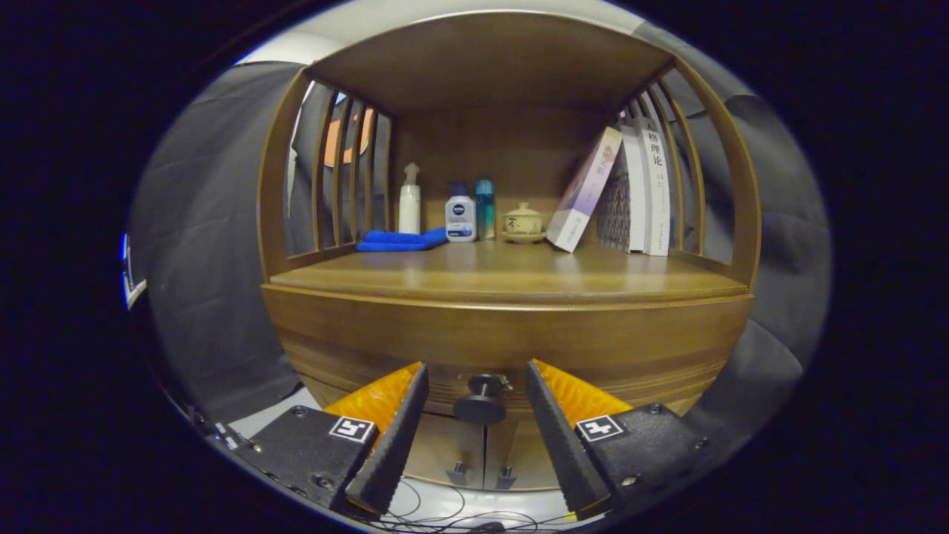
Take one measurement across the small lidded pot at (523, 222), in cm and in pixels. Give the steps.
Real size ≈ 7.3 cm
Edge pixels: (503, 222), (543, 222)
Size in the image = 543 − 503 = 40 px
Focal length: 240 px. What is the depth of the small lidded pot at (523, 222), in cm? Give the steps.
Distance = focal length × real size ÷ size in the image = 240 × 7.3 ÷ 40 = 43.8 cm
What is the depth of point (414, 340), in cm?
16.5
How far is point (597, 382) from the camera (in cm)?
15.4
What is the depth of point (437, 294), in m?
0.164
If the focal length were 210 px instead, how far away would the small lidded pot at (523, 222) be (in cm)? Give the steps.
Distance = focal length × real size ÷ size in the image = 210 × 7.3 ÷ 40 = 38.3 cm
